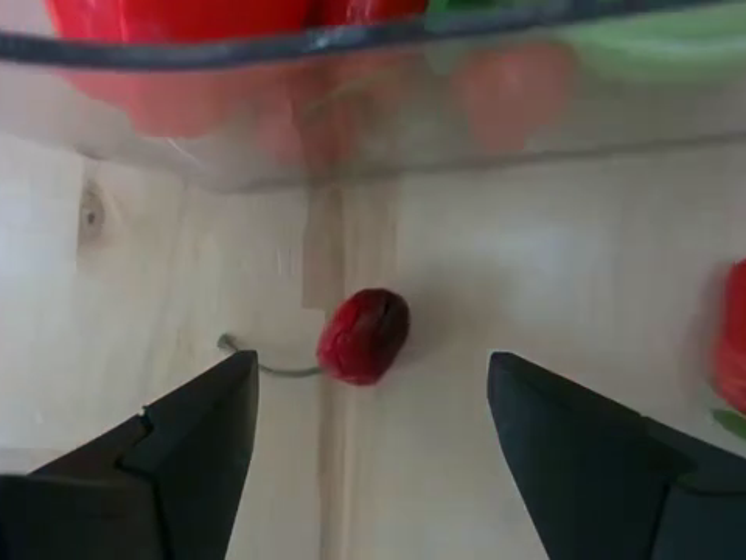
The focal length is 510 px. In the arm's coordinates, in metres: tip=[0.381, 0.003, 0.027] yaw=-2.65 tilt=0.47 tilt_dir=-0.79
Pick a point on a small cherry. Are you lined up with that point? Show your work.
Small cherry: pixel (364, 335)
Going straight down, the gripper lands at: (376, 371)
Offset right in the image ~ -0.002 m
Offset up in the image ~ 0.008 m
Image right, in the arm's axes = (cos(yaw), sin(yaw)) = (cos(-2.65), sin(-2.65)) = (-0.882, -0.472)
Image up, in the arm's axes = (-sin(yaw), cos(yaw)) = (0.472, -0.882)
Move = offset right * image right + offset up * image up = -0.002 * (-0.882, -0.472) + 0.008 * (0.472, -0.882) = (0.006, -0.006) m
Goal = tip + move = (0.381, 0.003) + (0.006, -0.006) = (0.387, -0.003) m
Length of the move = sqrt(0.006**2 + (-0.006)**2) = 0.008 m
Lined up (within 0.02 m)? 0.008 < 0.02, so yes
